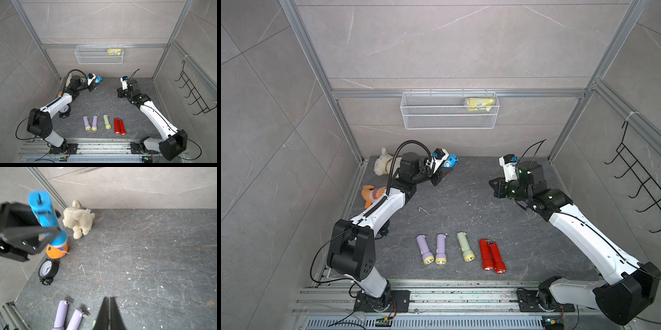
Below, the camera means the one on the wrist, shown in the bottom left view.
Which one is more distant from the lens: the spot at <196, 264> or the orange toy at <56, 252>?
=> the orange toy at <56, 252>
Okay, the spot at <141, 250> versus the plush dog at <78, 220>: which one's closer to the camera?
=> the spot at <141, 250>
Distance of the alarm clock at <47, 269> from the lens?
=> 51.4 centimetres
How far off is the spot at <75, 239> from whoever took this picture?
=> 57.9 centimetres
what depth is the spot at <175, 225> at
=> 37.2 centimetres
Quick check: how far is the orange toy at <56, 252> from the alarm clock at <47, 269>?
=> 11.2 centimetres
